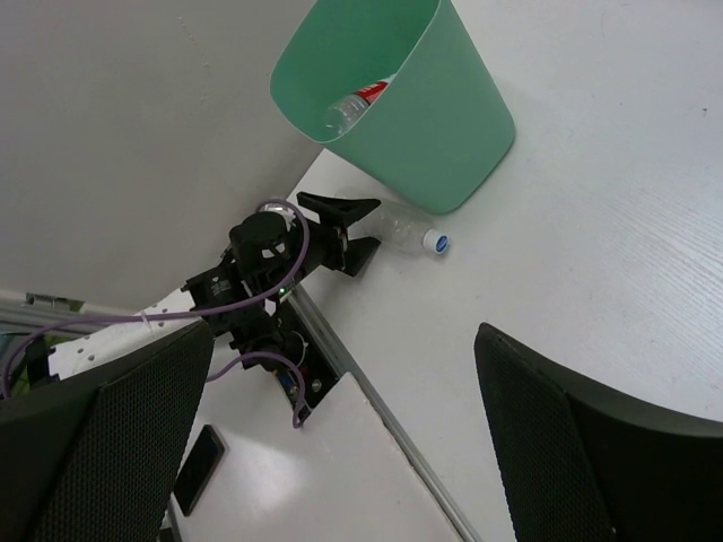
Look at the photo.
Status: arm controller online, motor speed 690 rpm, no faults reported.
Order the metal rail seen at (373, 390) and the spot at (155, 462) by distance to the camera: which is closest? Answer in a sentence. Looking at the metal rail seen at (373, 390) and the spot at (155, 462), what sits nearer the lens is the spot at (155, 462).
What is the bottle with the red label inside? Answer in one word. Bin
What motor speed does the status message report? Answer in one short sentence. The reported motor speed is 690 rpm.
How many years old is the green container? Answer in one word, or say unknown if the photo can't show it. Unknown
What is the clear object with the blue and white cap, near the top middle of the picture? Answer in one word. Bottle
